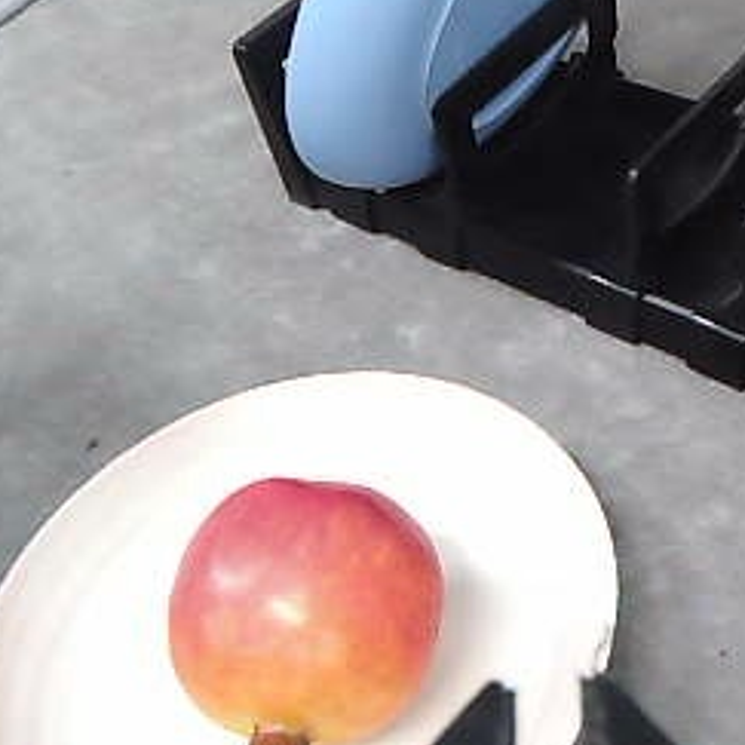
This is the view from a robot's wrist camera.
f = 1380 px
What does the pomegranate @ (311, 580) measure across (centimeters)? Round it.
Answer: 8 centimeters.
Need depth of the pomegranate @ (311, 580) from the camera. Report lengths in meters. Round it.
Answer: 0.37 meters.
